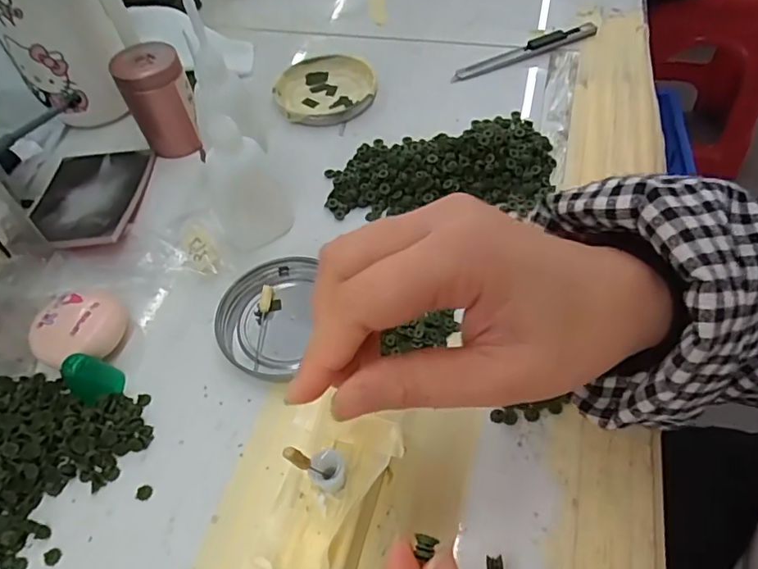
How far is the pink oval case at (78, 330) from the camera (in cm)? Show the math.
Edge pixels: (29, 329), (129, 329)
Real size ≈ 5.5 cm
Size in the image = 129 − 29 = 100 px
Focal length ≈ 530 px
Depth = focal length × real size / size in the image = 530 × 5.5 / 100 = 29.1 cm
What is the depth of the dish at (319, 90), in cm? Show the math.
Edge pixels: (273, 90), (377, 90)
Real size ≈ 8.2 cm
Size in the image = 377 − 273 = 104 px
Depth = focal length × real size / size in the image = 530 × 8.2 / 104 = 41.8 cm
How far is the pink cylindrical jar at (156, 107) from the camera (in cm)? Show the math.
Edge pixels: (135, 44), (186, 156)
Real size ≈ 8.7 cm
Size in the image = √((186 − 135)² + (156 − 44)²) = 123 px
Depth = focal length × real size / size in the image = 530 × 8.7 / 123 = 37.5 cm
